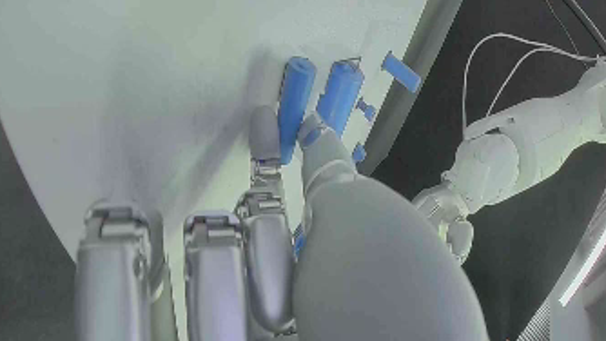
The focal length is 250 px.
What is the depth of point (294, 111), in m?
0.13
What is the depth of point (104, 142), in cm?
7.2
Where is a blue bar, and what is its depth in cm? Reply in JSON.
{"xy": [343, 84], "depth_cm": 15.0}
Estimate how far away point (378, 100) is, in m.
0.33
